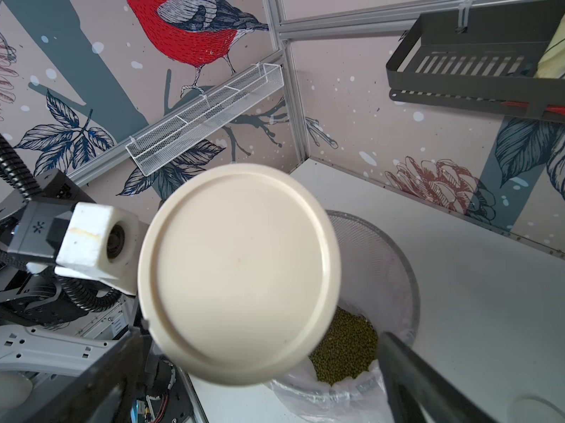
<question>Width of the round cream lid please. Answer in centimeters.</question>
<answer>8.0</answer>
<question>At what distance from the camera does the round cream lid appear (centimeters)?</question>
<answer>9.7</answer>
